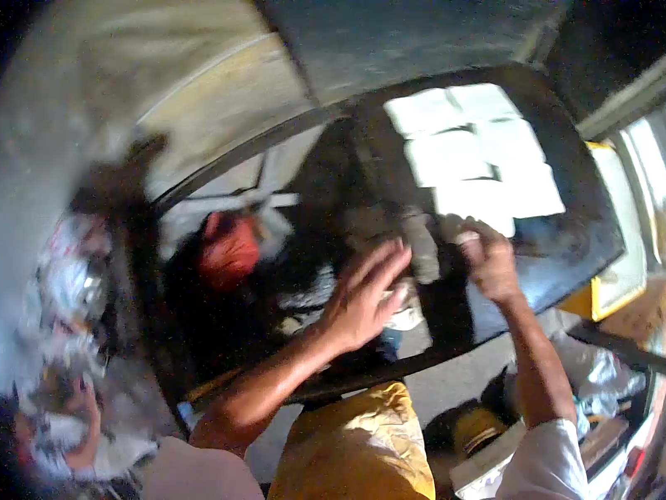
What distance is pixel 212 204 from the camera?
0.793 metres

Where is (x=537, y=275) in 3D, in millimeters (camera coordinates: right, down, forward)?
(415, 51, 397)

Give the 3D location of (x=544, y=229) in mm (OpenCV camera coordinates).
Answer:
(434, -45, 394)

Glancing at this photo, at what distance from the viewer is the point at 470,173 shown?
444 mm

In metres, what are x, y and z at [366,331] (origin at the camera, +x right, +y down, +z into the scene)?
(0.042, 0.105, 0.316)

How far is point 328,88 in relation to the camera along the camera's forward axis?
19.53 inches

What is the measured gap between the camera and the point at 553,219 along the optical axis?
389mm

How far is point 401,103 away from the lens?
0.480 m

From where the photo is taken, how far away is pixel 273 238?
100.4 centimetres

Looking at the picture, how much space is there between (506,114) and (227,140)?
67.5 cm

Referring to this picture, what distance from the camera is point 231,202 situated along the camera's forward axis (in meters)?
0.823

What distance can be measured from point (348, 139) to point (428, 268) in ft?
1.525

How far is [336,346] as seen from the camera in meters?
0.312

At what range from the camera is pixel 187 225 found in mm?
919
